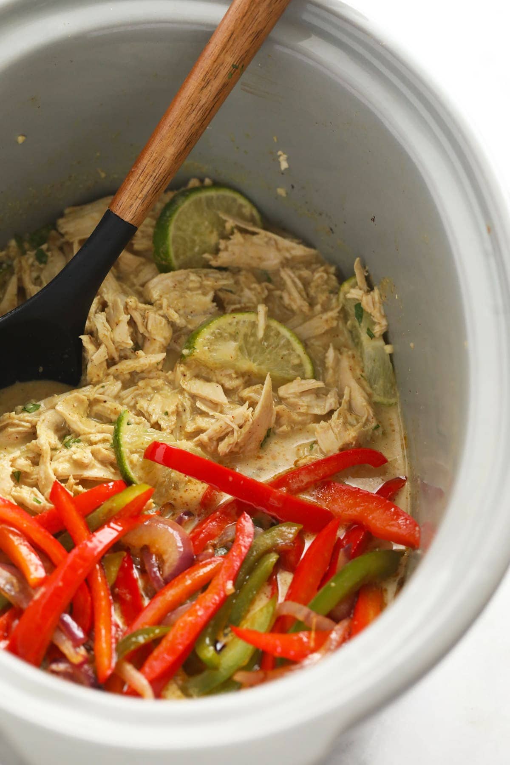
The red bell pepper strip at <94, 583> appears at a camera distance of 0.358 meters.
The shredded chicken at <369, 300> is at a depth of 0.428 meters.
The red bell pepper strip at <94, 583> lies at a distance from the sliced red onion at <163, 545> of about 0.028 meters.
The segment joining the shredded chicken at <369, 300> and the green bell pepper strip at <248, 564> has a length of 0.119 meters.
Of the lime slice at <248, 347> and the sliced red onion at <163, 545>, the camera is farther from the lime slice.
